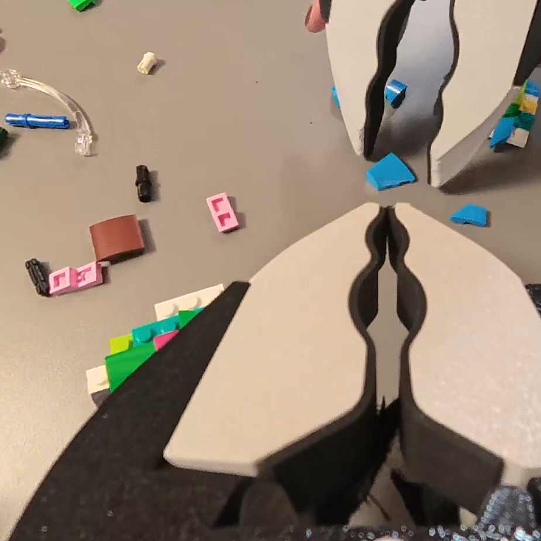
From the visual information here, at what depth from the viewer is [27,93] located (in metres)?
0.245

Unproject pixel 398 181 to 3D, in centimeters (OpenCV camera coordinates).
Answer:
(5.8, -3.9, 19.8)

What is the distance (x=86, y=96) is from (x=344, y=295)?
19.7cm

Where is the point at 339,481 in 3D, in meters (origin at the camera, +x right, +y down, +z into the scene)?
(0.012, 0.033, 0.076)

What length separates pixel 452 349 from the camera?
7.6 centimetres

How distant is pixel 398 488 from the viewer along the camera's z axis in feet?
0.499

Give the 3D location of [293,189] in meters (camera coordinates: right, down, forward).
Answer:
(0.013, -0.035, 0.206)

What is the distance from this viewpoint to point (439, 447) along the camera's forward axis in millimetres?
67

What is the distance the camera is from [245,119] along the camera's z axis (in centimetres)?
22.5

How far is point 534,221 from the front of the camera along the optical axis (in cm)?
18.3

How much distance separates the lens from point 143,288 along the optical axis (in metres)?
0.195

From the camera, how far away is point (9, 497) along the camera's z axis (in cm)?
17.1

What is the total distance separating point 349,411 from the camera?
71 millimetres
